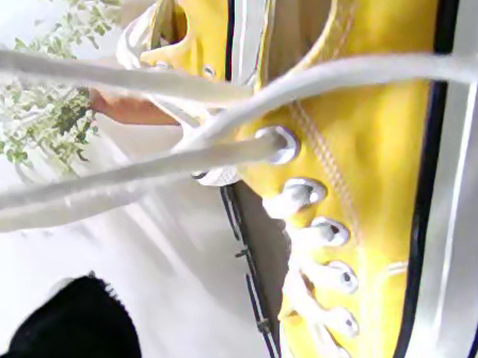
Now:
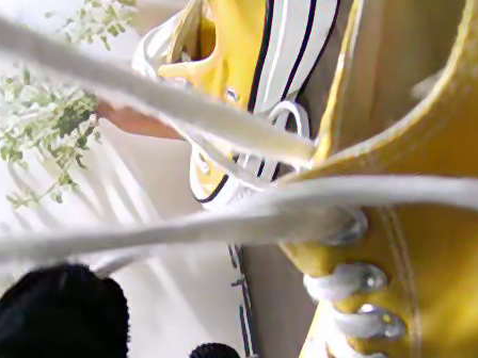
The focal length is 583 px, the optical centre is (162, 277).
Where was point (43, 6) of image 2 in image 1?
[31, 15]
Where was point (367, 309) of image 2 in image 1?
[317, 222]
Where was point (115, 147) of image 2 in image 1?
[113, 139]
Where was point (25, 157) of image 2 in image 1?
[29, 157]
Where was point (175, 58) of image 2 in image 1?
[154, 44]
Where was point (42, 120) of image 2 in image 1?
[42, 121]
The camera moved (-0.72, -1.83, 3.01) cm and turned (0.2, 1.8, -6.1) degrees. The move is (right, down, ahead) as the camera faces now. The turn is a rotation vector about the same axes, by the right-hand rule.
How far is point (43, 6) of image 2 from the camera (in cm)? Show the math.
Same point in image 1: (31, 15)
Lens distortion: small
Corrected for the turn = (31, 15) rotated by (-0.2, -1.8, 6.1) degrees = (41, 2)
Disparity in y = 2 - 6 = -4 px, too small to triangulate
Estimated depth ≈ 53.2 cm
